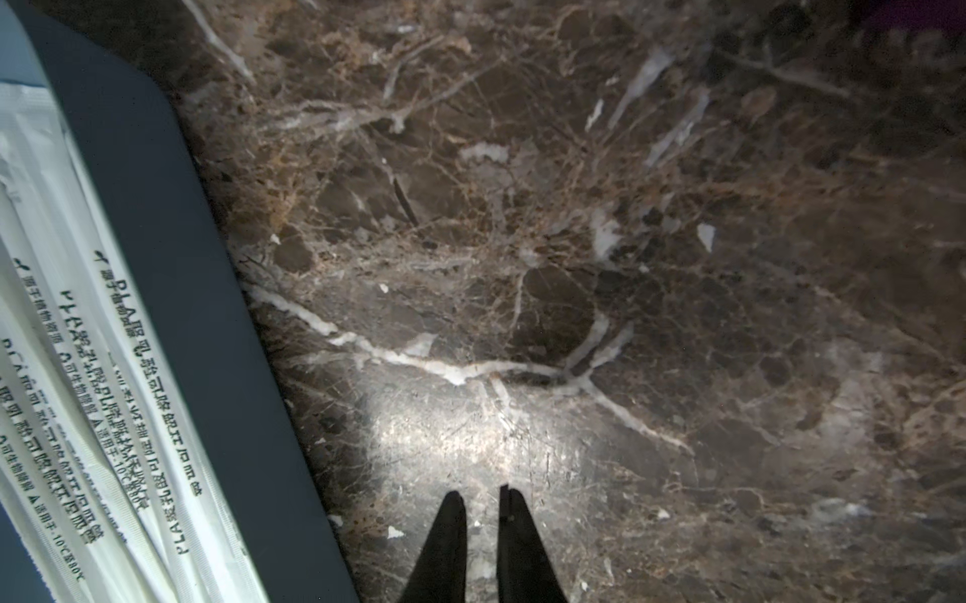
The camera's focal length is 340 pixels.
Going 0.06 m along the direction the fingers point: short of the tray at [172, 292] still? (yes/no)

no

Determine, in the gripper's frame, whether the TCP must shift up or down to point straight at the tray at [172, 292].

up

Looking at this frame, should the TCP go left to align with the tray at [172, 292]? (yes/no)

yes

